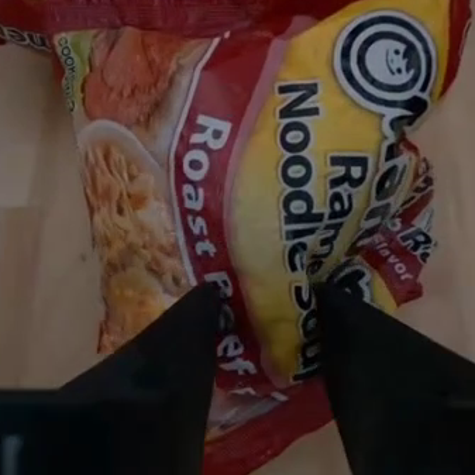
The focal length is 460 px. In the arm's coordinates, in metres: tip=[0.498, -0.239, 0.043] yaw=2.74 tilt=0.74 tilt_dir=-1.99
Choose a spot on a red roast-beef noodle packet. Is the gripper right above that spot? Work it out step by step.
Red roast-beef noodle packet: at (255, 154)
Where the gripper would land: (272, 307)
Gap right in the image ≈ -0.005 m
Gap up in the image ≈ 0.024 m
Image right, in the arm's axes = (cos(yaw), sin(yaw)) = (cos(2.74), sin(2.74)) = (-0.920, 0.391)
Image up, in the arm's axes = (-sin(yaw), cos(yaw)) = (-0.391, -0.920)
Move = gap right × image right + gap up × image up = -0.005 × (-0.920, 0.391) + 0.024 × (-0.391, -0.920) = (-0.005, -0.024) m
Goal = tip + move = (0.498, -0.239) + (-0.005, -0.024) = (0.493, -0.263) m
Length of the move = √((-0.005)² + (-0.024)²) = 0.025 m
Lined up (within 0.02 m)? 0.025 ≥ 0.02, so no
